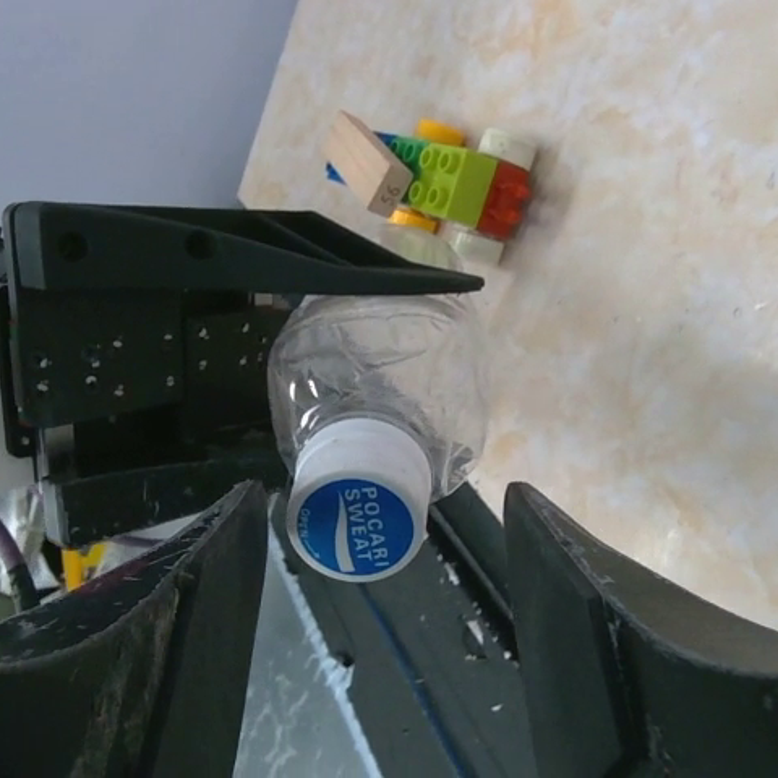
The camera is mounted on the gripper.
<question>What forward distance along the gripper's axis separates the fingertips from the bottle at (x=378, y=380) in millimetres? No need to be exact.</question>
<answer>Roughly 39 mm.</answer>
<question>Please report the left/right offset of the bottle at (x=378, y=380) from the gripper. (in millimetres) No need to be exact.</question>
<answer>Left by 3 mm.</answer>
<question>By how much, and which way, is the white cap at (x=363, y=477) off to the side of the gripper in millimetres? No need to be exact.</question>
<answer>Left by 4 mm.</answer>
